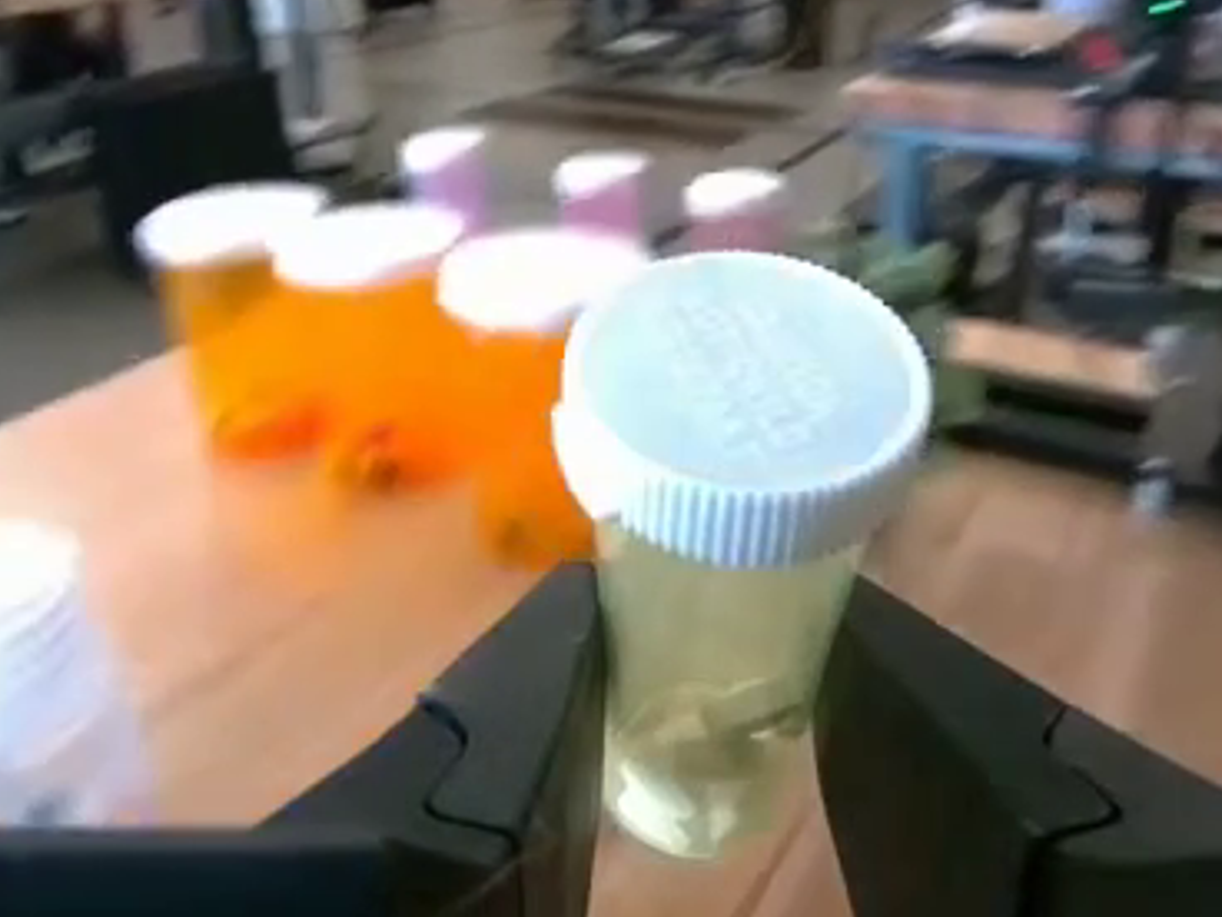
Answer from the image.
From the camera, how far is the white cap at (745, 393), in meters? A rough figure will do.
0.07 m
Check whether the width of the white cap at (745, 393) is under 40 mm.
yes
